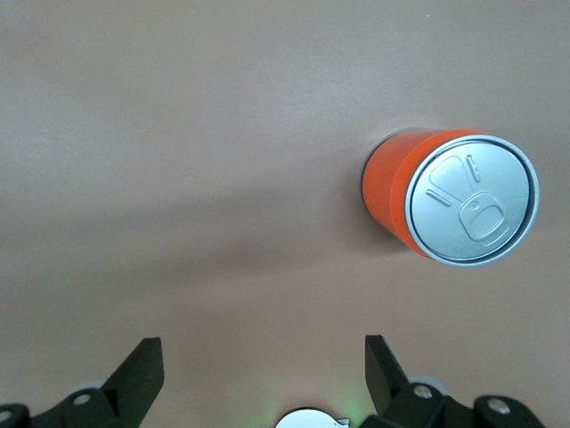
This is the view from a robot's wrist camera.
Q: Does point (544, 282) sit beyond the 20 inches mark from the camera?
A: yep
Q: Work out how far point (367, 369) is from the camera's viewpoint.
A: 15.5 centimeters
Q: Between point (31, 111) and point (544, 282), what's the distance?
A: 98.2 centimeters
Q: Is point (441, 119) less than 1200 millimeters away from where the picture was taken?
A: yep
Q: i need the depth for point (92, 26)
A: 55.7 centimeters
